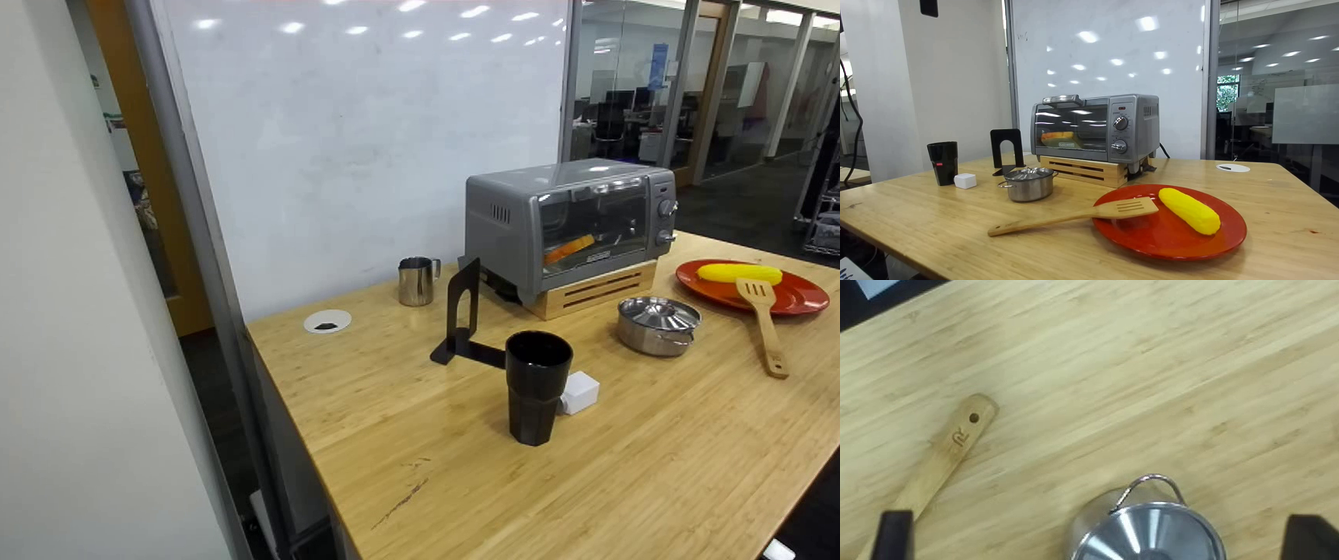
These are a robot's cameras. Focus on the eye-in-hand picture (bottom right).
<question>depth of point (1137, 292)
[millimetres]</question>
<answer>I'd estimate 521 millimetres.</answer>
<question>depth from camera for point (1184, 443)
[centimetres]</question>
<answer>Approximately 56.0 centimetres.</answer>
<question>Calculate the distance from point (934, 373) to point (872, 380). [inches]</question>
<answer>Around 1.8 inches.</answer>
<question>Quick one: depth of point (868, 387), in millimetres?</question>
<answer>Roughly 492 millimetres.</answer>
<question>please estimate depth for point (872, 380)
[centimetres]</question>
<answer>About 49.1 centimetres from the camera.</answer>
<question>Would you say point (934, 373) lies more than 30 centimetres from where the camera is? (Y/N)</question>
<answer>Y</answer>
